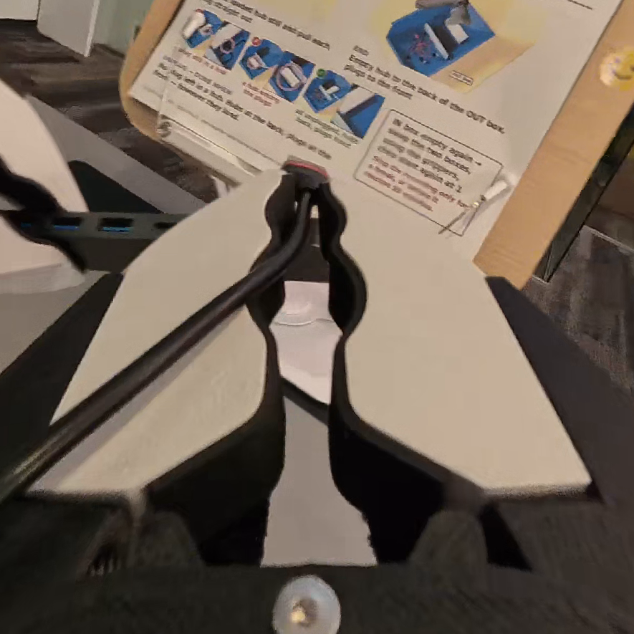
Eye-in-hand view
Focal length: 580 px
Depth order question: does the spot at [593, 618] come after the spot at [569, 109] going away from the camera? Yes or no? No.
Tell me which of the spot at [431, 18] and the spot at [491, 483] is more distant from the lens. The spot at [431, 18] is more distant.
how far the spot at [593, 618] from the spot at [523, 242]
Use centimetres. My estimate is 32.8 centimetres.
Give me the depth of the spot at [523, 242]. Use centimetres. I'd estimate 35.7 centimetres.
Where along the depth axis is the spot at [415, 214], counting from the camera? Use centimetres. It's roughly 36.9 centimetres from the lens.
